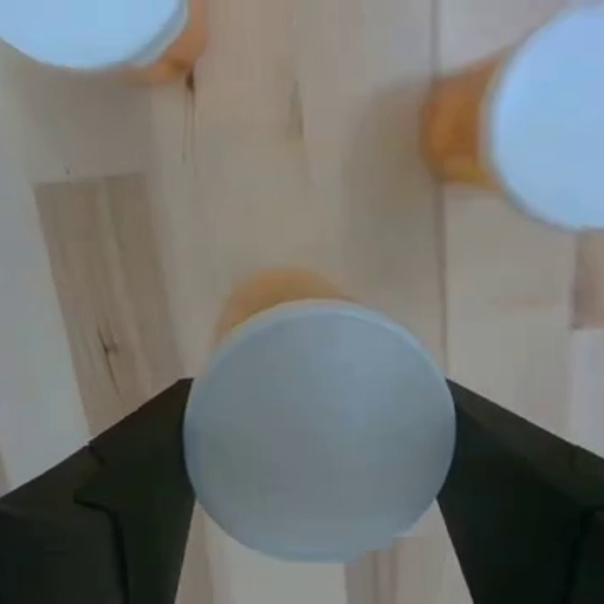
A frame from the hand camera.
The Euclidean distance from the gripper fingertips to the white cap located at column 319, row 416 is 2.5cm.
